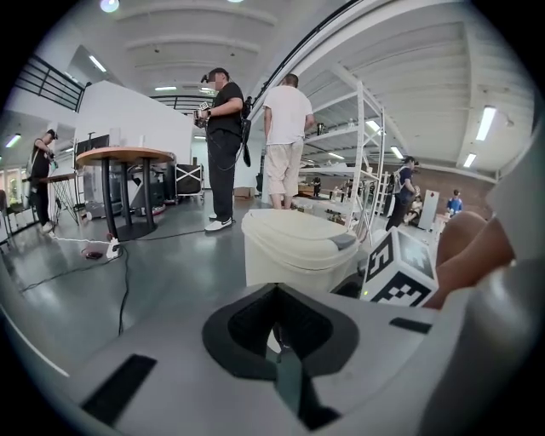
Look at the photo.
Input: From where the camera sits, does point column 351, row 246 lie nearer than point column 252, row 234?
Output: Yes.
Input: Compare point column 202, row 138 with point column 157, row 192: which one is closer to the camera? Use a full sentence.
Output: Of point column 202, row 138 and point column 157, row 192, the shallower in depth is point column 157, row 192.
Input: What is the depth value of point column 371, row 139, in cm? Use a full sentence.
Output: Seen from the camera, point column 371, row 139 lies at a depth of 112cm.
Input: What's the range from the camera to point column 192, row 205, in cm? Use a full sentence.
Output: From where the picture was taken, point column 192, row 205 is about 219cm away.
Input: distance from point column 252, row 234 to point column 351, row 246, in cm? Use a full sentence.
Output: The distance separating point column 252, row 234 and point column 351, row 246 is roughly 20cm.
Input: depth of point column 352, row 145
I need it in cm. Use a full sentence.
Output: The z-distance from the camera to point column 352, row 145 is 149cm.
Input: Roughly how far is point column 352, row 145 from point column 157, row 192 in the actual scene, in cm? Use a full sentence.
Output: The distance from point column 352, row 145 to point column 157, row 192 is 293cm.
